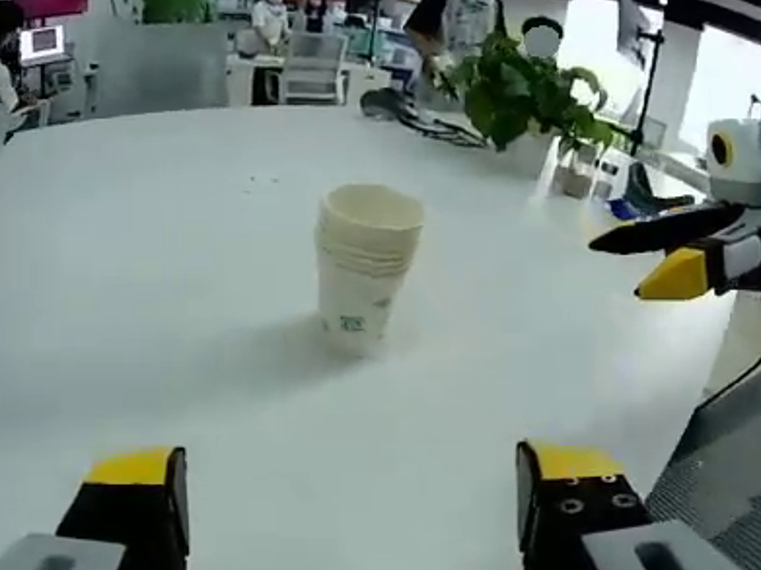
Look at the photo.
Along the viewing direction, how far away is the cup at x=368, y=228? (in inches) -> 9.8 in
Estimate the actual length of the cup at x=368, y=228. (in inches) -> 5.0 in
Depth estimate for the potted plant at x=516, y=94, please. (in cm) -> 72.3 cm
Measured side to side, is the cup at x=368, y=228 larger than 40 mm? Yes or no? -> yes
